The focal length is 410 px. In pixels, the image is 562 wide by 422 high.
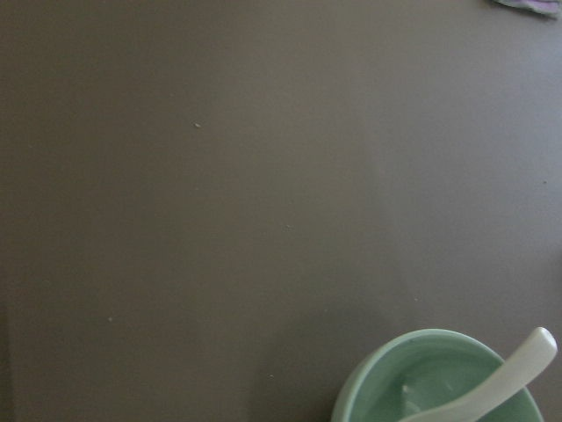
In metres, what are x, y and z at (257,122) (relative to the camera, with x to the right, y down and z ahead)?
(-0.018, -0.069, 0.312)

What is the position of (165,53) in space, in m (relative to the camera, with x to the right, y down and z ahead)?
(-0.087, -0.120, 0.307)

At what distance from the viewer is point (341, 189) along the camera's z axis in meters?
0.315

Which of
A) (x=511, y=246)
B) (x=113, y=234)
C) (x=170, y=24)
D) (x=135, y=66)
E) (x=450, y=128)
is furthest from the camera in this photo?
(x=450, y=128)

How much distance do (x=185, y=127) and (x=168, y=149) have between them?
0.071ft

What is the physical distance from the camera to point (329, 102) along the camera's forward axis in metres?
0.340

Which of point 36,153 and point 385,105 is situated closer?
point 36,153

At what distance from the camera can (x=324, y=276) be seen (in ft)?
0.939

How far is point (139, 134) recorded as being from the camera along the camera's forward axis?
279 mm

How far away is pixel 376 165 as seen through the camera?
333mm

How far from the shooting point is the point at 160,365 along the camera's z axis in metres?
0.236

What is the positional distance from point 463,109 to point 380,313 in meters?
0.221

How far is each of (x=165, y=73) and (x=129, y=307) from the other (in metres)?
0.169

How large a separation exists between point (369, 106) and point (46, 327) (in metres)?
0.287

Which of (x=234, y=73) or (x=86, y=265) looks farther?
(x=234, y=73)

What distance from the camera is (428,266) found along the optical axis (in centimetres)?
31.6

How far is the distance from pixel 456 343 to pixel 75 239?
238 millimetres

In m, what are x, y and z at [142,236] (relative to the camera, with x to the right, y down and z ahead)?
(-0.087, 0.014, 0.257)

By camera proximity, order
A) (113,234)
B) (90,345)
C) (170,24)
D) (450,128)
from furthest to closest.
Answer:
(450,128), (170,24), (113,234), (90,345)

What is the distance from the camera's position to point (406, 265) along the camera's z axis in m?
0.310

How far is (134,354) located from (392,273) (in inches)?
7.27

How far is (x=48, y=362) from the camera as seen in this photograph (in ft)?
0.720

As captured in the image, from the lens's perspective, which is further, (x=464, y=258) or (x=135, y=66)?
(x=464, y=258)
